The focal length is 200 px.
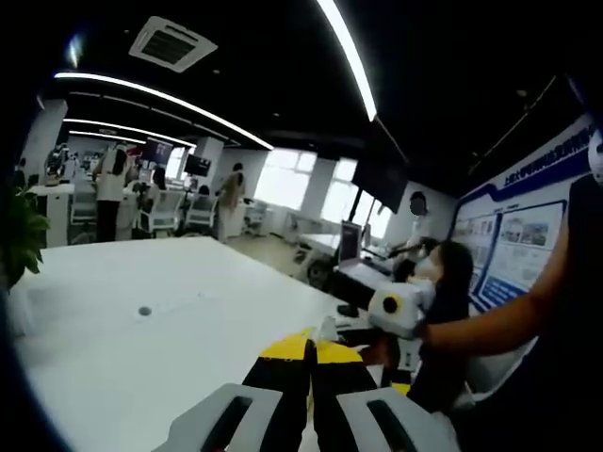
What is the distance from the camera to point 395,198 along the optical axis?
3.748 feet

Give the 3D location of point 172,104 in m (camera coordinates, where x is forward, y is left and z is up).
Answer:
(2.795, 3.138, 3.200)

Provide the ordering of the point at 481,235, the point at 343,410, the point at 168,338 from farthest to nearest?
the point at 481,235, the point at 168,338, the point at 343,410

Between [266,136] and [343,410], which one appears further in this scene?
[266,136]

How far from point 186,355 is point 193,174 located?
362.0 centimetres

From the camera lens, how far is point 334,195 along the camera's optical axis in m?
4.832

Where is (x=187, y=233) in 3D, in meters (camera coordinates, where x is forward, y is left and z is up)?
(2.915, 2.119, 0.213)

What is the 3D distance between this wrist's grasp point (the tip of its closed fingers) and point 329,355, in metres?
0.043

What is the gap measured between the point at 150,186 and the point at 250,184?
141.82 inches

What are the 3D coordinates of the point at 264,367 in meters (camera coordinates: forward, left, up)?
(0.072, 0.020, -0.052)

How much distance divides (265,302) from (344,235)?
52.6 cm

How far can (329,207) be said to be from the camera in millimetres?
4867

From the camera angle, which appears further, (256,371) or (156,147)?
(156,147)

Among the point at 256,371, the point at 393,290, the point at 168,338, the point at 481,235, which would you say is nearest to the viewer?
the point at 256,371

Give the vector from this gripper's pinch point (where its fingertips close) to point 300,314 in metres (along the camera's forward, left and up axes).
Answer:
(0.545, 0.038, -0.192)

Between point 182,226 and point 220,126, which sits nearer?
point 182,226

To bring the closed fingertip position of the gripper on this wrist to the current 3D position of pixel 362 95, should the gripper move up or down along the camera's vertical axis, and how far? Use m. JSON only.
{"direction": "up", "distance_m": 1.690}

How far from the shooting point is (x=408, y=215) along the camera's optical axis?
13.568 ft

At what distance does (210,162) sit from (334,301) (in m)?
3.600

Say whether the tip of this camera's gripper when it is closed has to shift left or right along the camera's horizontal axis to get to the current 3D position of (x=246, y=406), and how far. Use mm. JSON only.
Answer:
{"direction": "left", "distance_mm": 19}

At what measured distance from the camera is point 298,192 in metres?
5.104

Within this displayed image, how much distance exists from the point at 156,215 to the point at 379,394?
2.822 meters

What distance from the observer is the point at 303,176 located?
5056mm

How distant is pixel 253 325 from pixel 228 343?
0.381 ft

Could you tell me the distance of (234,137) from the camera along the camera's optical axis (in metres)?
5.047

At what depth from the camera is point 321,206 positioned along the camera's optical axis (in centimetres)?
492.4

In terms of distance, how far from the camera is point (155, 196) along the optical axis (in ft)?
6.282
